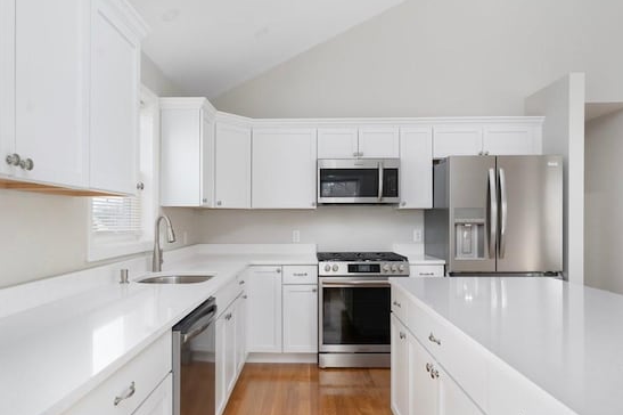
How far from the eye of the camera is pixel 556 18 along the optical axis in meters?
4.22

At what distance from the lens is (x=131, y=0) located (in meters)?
2.25

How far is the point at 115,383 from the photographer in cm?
103

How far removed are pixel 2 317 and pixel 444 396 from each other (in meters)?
1.67

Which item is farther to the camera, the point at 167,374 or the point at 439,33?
the point at 439,33

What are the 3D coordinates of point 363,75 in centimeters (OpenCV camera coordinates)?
(55, -140, 420)

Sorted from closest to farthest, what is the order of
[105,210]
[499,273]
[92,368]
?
[92,368], [105,210], [499,273]

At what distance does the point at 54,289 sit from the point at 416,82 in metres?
3.80

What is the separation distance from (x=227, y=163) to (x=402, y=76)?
6.92ft

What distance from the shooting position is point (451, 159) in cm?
341

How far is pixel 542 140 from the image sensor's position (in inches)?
151

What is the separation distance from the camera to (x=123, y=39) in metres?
1.75

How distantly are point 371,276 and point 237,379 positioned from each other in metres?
1.40

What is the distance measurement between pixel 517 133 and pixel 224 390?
3430 mm

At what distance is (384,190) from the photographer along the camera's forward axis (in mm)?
3651

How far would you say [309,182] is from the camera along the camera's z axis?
3.77 metres

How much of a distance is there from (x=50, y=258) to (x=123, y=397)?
0.92 m

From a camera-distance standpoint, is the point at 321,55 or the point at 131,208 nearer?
the point at 131,208

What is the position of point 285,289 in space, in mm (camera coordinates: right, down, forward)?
(-239, 730, 3456)

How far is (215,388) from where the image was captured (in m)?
2.18

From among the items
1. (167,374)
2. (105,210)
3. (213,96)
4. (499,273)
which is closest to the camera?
(167,374)

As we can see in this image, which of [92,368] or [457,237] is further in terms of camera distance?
[457,237]

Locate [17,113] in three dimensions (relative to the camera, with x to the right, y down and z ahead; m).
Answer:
(-0.85, -0.27, 1.09)
